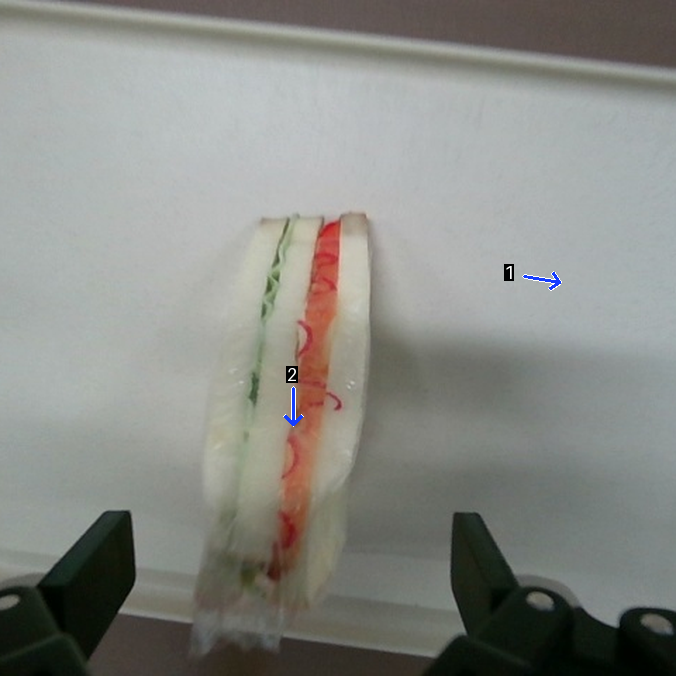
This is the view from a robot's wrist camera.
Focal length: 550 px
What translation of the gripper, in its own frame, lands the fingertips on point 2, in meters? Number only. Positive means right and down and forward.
[-0.002, -0.024, +0.017]

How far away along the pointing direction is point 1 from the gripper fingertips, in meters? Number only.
0.078

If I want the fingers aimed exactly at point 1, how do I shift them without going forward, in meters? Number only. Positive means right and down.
[+0.106, -0.067]

